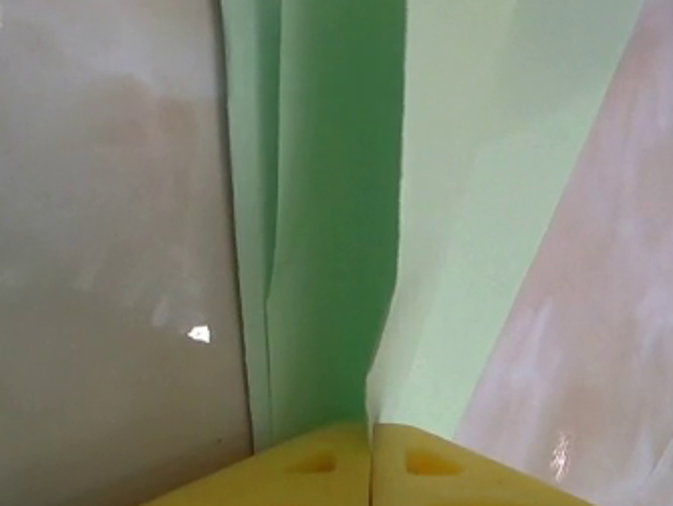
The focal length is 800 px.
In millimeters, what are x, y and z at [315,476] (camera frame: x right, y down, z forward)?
(-2, 22, 80)

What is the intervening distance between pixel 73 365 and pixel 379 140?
35mm

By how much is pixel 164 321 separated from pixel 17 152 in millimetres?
22

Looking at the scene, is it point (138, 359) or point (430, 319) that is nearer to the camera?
point (138, 359)

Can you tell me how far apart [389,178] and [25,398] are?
3.9cm

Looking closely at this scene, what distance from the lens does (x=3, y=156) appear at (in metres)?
0.064

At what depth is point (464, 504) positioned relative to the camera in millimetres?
74

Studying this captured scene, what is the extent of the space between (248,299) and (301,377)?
0.011 meters

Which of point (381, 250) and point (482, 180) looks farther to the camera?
point (482, 180)

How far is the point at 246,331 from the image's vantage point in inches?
3.38

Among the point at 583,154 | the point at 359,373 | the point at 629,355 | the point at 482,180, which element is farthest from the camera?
the point at 629,355

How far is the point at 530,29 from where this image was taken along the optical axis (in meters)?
0.113

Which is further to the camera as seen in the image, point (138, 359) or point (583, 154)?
point (583, 154)

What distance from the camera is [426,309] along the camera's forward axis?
10.6cm

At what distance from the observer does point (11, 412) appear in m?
0.069

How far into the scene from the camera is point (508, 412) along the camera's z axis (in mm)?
129

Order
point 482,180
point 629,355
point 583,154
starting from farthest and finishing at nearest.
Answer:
point 629,355 > point 583,154 > point 482,180

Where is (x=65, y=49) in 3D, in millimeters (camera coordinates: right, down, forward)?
(-23, -17, 66)

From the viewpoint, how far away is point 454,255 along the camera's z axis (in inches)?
4.31

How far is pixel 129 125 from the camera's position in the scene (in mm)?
72

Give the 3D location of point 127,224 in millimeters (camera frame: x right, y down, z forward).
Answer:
(-19, -3, 73)

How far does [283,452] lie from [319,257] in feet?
0.067
